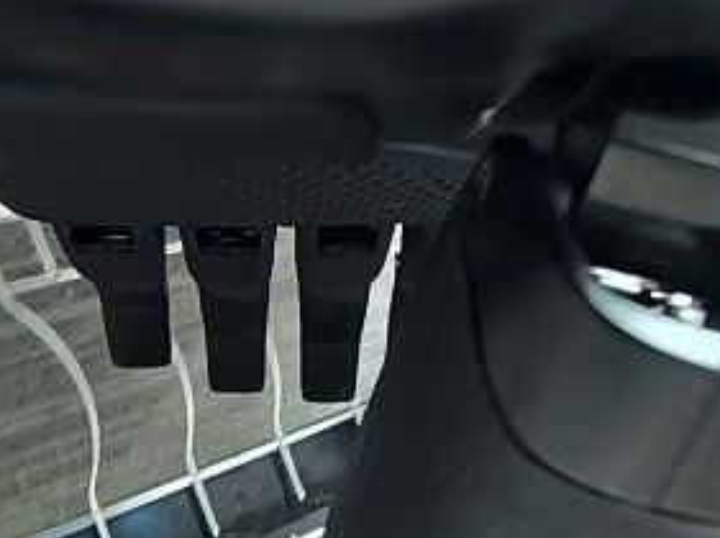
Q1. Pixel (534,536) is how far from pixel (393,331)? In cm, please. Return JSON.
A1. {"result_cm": 2.2}

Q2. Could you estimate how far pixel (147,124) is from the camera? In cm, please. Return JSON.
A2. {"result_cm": 6.5}

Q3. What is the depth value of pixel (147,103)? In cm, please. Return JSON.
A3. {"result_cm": 6.2}

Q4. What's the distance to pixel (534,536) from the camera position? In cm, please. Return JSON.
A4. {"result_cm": 6.1}

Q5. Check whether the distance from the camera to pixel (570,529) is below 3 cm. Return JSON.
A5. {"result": false}

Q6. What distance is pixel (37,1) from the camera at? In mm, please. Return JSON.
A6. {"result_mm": 54}

